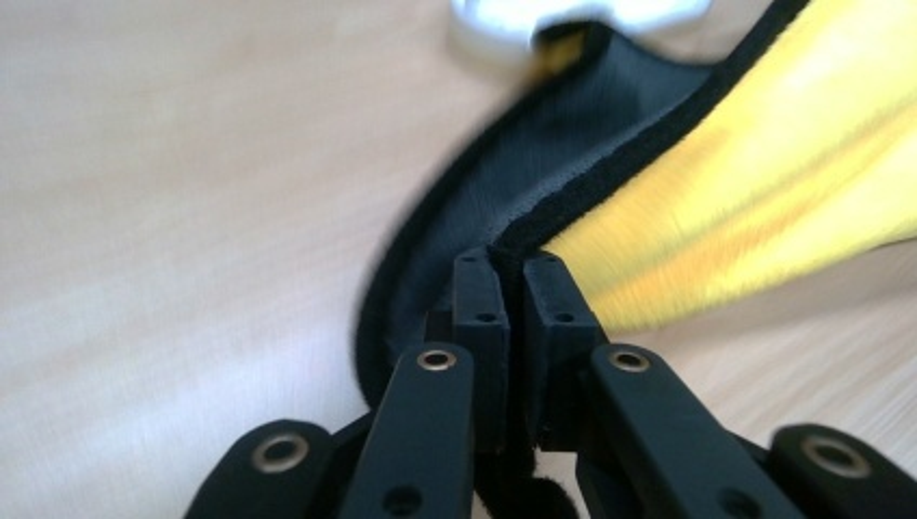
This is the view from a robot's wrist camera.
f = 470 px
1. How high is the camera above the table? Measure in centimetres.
14.1cm.
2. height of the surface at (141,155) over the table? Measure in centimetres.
0.0cm.
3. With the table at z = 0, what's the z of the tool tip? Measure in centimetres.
4.4cm.
